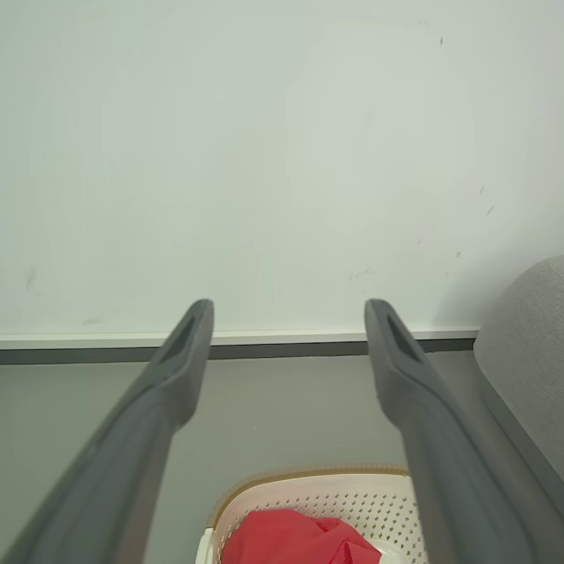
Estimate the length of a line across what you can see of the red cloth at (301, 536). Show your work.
True span ≈ 15.7 cm
Edges: (231, 536), (361, 536)
Span in pixels = 361 − 231 = 130 px
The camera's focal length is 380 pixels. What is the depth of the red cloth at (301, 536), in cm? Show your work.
Distance = focal length × true span ÷ span in pixels = 380 × 15.7 ÷ 130 = 45.9 cm
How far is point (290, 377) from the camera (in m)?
0.765
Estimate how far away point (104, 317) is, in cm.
68.5
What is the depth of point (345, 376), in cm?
78.0
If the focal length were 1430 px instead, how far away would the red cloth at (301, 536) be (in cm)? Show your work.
Distance = focal length × true span ÷ span in pixels = 1430 × 15.7 ÷ 130 = 172.7 cm
